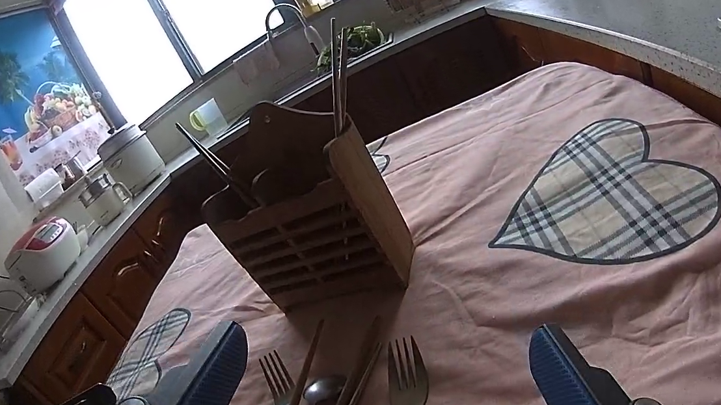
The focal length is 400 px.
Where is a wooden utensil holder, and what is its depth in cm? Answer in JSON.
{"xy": [342, 237], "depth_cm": 32.2}
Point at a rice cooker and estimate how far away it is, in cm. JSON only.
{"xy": [42, 255], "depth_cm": 98.5}
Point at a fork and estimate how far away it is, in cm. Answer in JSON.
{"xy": [407, 376], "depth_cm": 26.0}
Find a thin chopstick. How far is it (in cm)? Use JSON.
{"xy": [302, 378], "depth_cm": 29.7}
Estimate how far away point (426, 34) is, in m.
1.266
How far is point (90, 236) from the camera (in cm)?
141.8
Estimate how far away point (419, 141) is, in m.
0.590
